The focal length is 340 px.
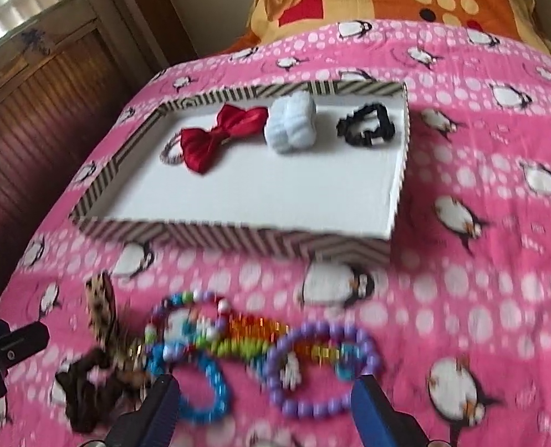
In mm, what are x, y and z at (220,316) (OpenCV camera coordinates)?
(-38, 64, 228)

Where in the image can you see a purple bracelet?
[321,370]

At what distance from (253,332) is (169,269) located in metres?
0.110

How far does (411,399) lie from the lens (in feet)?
0.547

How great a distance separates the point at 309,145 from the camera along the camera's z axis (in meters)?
0.335

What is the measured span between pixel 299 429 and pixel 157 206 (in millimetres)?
266

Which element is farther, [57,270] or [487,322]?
[57,270]

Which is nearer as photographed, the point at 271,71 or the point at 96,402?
the point at 96,402

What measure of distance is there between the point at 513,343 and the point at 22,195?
27.74 inches

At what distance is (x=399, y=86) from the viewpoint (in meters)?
0.338

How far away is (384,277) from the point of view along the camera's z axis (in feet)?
0.745

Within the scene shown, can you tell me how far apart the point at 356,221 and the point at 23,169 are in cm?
57.6

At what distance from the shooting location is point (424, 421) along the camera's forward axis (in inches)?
6.13

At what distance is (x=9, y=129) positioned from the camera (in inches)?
18.04

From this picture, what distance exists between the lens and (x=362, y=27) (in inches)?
17.59

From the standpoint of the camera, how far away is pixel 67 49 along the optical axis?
0.548 meters

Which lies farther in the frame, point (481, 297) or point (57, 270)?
point (57, 270)

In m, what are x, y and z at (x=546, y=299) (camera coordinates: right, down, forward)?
(0.192, 0.041, 0.181)
